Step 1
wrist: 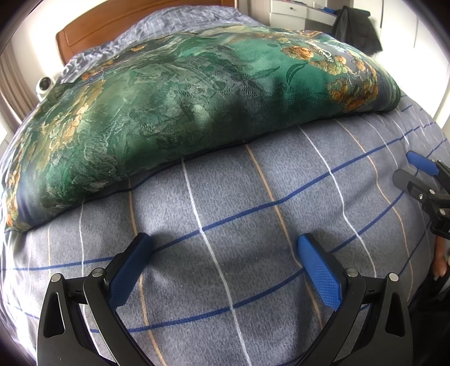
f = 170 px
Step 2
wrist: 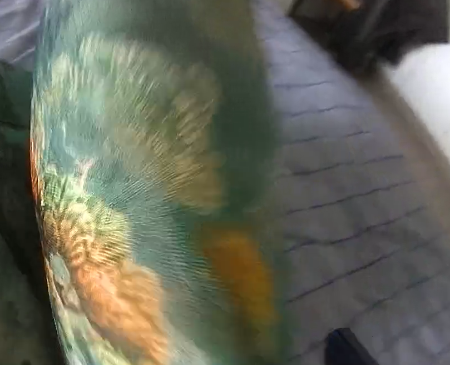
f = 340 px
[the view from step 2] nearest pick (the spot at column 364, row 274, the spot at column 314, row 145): spot at column 364, row 274
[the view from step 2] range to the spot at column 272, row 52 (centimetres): 56.4
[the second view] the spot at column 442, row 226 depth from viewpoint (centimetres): 49.9
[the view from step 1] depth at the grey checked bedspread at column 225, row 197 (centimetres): 12.0
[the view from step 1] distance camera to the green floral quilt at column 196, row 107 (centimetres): 9.5
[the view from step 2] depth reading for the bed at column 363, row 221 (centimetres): 39.8
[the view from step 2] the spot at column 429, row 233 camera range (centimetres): 46.8
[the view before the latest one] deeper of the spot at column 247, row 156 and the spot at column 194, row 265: spot at column 247, row 156
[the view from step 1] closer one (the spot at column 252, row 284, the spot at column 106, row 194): spot at column 252, row 284
